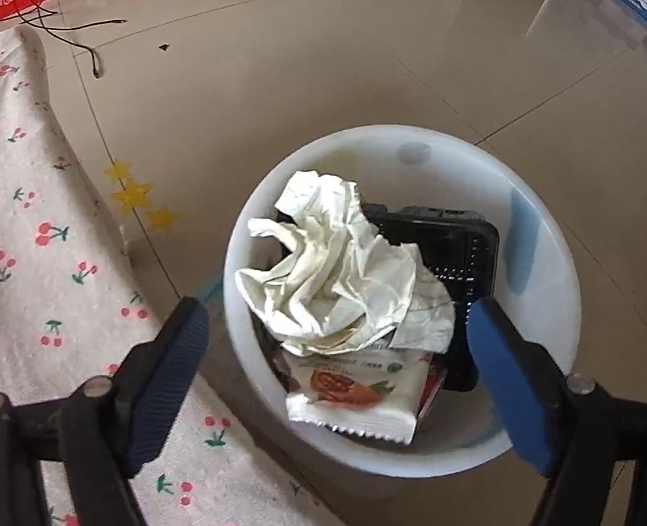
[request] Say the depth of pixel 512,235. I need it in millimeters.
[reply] 235
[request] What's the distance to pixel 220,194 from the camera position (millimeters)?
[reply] 542
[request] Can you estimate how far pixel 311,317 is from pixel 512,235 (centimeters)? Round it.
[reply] 15
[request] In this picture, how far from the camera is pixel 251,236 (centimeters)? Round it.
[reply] 19
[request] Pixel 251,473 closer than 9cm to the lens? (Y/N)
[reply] N
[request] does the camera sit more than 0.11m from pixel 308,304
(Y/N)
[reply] Y
